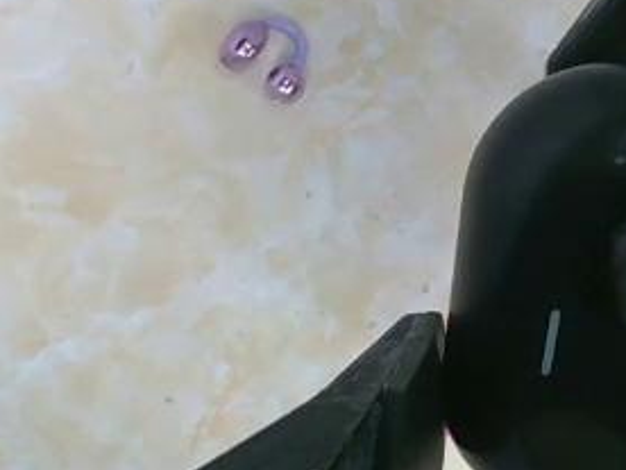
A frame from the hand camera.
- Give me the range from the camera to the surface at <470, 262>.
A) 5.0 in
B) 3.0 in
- A)
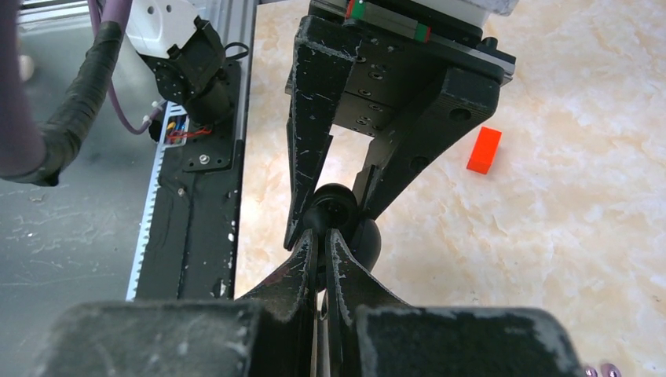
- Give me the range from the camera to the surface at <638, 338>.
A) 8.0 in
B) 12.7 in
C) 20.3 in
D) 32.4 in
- B)
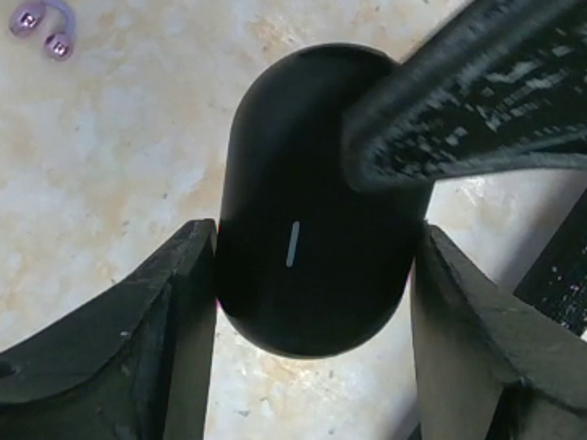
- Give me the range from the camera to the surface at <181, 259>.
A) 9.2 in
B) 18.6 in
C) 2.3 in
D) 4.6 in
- D)
